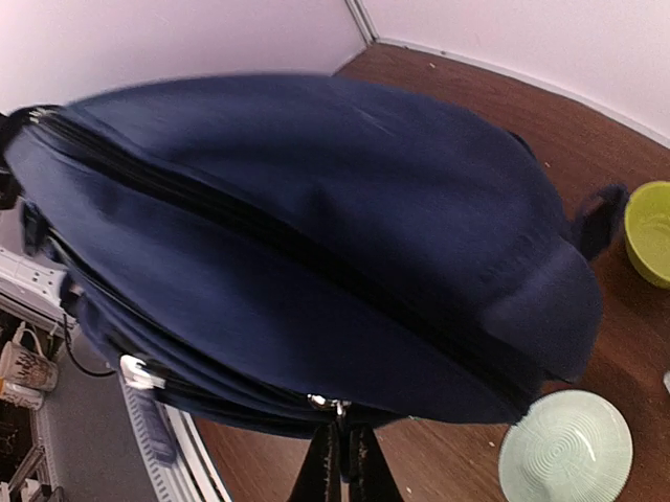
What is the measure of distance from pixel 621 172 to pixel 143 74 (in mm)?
765

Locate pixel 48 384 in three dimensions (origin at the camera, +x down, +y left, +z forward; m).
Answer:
(0.320, 0.688, 0.598)

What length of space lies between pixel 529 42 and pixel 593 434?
0.518m

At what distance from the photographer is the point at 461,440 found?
0.943ft

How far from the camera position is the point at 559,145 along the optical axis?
389mm

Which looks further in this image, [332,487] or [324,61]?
[324,61]

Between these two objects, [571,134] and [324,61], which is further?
[324,61]

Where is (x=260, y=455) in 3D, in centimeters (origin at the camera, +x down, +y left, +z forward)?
(24.2, 9.4, 36.1)

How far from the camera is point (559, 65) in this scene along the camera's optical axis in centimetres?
41.0

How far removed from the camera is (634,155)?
1.091ft

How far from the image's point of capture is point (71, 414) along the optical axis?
54.0 centimetres

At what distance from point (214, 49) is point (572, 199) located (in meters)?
0.645

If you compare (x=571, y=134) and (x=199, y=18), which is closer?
(x=571, y=134)

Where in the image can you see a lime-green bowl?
(650, 230)

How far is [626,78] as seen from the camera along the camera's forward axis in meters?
0.325

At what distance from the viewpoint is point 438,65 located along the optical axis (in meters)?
0.568

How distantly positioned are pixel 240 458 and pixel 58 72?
0.674 m

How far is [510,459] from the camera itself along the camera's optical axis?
22.7cm
